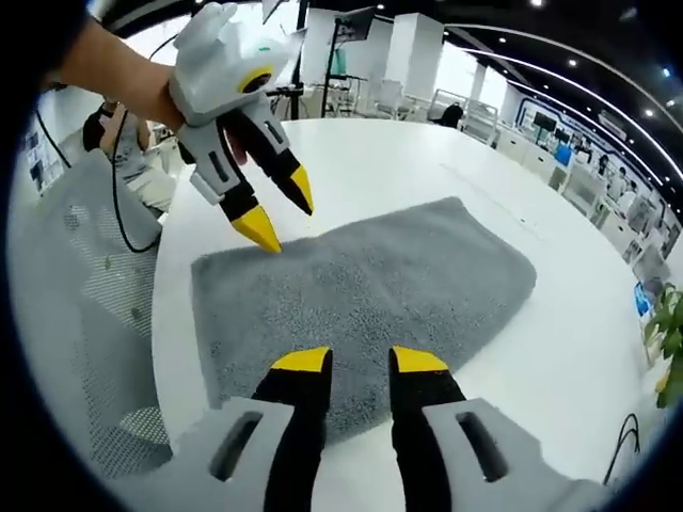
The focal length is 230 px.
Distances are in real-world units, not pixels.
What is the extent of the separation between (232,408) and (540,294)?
343 millimetres

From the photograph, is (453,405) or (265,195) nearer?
(453,405)

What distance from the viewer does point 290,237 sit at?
252mm

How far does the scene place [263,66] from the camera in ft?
0.33

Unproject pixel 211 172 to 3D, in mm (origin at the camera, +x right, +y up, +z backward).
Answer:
(-112, 61, -147)

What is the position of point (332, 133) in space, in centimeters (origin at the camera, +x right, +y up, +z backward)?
(-5.7, 32.2, -56.9)

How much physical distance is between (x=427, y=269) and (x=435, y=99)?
3.03 meters

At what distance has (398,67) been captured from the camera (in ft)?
10.66

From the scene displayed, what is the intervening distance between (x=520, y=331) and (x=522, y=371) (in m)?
0.05

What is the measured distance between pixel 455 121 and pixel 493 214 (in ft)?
8.36

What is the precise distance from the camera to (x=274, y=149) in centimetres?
19.1

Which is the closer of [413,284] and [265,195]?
[413,284]

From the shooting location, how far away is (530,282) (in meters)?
0.24

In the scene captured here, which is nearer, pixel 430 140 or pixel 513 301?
pixel 513 301

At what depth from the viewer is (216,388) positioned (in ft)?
0.40

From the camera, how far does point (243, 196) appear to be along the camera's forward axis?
0.17m

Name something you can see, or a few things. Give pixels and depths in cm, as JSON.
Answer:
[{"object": "towel", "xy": [363, 288], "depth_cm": 21.2}]

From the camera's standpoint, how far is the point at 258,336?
16.3 cm
